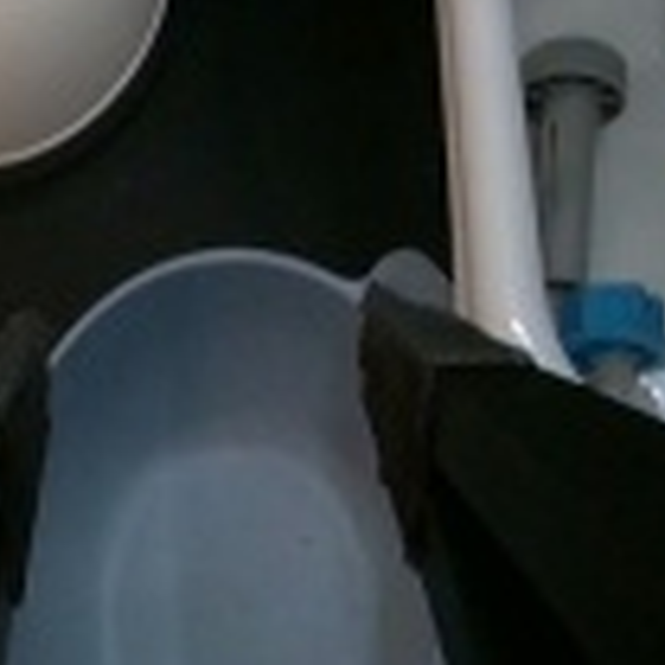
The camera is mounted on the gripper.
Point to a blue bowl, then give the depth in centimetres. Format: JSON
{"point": [220, 629], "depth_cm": 28.1}

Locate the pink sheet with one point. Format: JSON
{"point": null}

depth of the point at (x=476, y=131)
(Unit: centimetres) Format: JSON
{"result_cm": 21.3}

